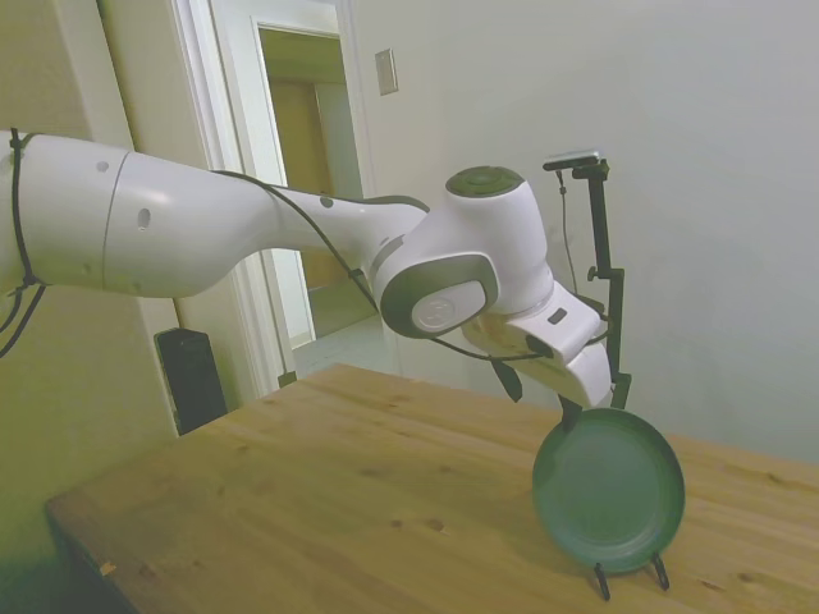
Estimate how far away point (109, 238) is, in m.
0.36
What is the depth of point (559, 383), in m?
0.54
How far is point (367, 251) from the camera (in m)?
0.51
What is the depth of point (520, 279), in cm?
47.4
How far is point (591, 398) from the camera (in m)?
0.51
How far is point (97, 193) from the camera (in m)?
0.34
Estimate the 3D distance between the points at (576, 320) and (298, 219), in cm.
29.1
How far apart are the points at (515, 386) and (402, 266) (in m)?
0.30
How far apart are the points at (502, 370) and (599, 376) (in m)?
0.16
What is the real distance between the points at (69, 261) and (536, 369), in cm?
44.4
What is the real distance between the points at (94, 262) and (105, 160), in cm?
7.2
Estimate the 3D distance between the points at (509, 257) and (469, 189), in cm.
7.2
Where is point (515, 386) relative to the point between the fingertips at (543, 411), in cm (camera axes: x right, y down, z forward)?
-3.4, -3.0, 1.3
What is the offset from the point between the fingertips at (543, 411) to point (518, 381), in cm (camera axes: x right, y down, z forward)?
-2.9, -3.6, 1.5
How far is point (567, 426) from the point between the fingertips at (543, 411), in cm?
5.5
